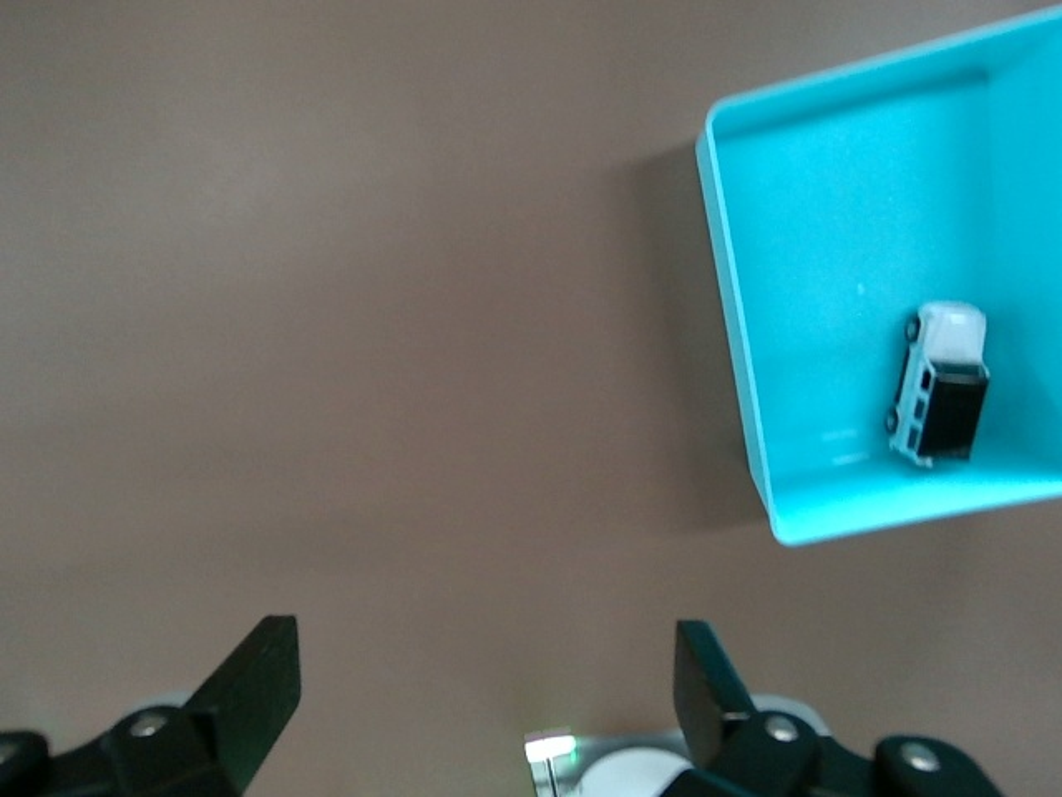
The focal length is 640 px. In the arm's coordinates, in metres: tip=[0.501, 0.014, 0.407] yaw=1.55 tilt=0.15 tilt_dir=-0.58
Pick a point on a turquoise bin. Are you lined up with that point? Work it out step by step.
Turquoise bin: pixel (740, 347)
Spot straight below the gripper: (555, 355)
Gap right in the image ≈ 0.143 m
Gap up in the image ≈ 0.017 m
Image right, in the arm's axes = (cos(yaw), sin(yaw)) = (cos(1.55), sin(1.55)) = (0.021, 1.000)
Image up, in the arm's axes = (-sin(yaw), cos(yaw)) = (-1.000, 0.021)
Move = gap right × image right + gap up × image up = 0.143 × (0.021, 1.000) + 0.017 × (-1.000, 0.021) = (-0.014, 0.143) m
Target = tip + move = (0.501, 0.014) + (-0.014, 0.143) = (0.487, 0.157) m
Distance to move = √((-0.014)² + 0.143²) = 0.144 m
Lined up (within 0.02 m)? 0.144 ≥ 0.02, so no
